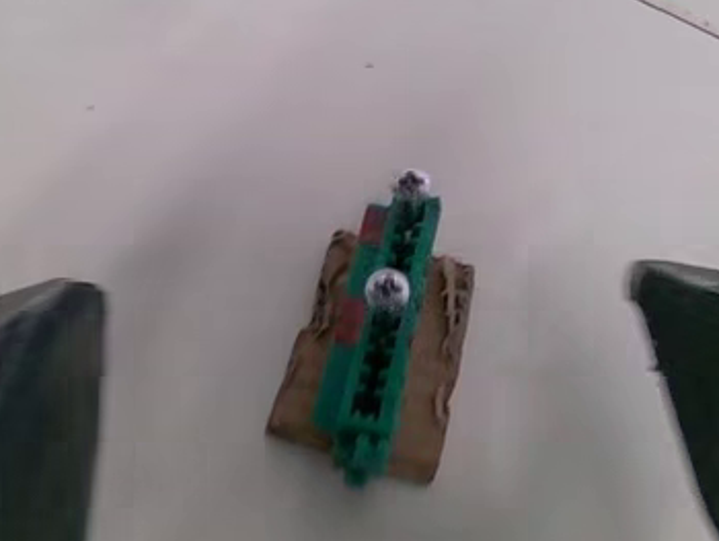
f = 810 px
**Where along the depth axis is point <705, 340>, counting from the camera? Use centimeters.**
8.9

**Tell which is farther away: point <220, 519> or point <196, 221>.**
point <196, 221>

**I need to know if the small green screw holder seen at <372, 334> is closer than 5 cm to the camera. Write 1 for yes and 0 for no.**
0

